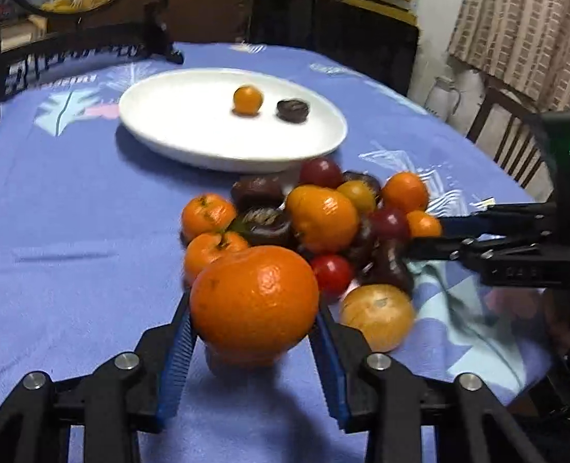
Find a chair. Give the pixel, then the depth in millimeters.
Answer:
[508, 141], 735 millimeters

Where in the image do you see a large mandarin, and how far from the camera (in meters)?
(253, 291), 0.093 meters

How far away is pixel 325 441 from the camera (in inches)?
4.95

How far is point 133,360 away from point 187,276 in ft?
0.338

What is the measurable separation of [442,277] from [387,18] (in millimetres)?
1622

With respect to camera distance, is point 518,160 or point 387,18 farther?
point 387,18

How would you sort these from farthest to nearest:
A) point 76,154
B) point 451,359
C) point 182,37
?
point 182,37
point 76,154
point 451,359

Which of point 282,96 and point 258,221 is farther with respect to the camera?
point 282,96

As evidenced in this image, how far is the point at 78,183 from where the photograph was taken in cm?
23.2

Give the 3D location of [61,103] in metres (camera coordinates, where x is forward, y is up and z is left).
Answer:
(0.344, 0.185, 0.317)

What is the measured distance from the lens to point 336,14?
121.7cm

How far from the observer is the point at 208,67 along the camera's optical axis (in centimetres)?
55.3

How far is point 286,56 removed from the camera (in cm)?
69.6

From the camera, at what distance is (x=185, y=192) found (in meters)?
0.250

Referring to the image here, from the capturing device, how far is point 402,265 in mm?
192

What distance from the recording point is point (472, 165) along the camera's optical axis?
16.69 inches

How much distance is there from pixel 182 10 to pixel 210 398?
4.530 feet

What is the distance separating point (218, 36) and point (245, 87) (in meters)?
1.068

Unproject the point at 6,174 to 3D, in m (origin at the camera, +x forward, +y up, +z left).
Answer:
(0.218, 0.055, 0.270)
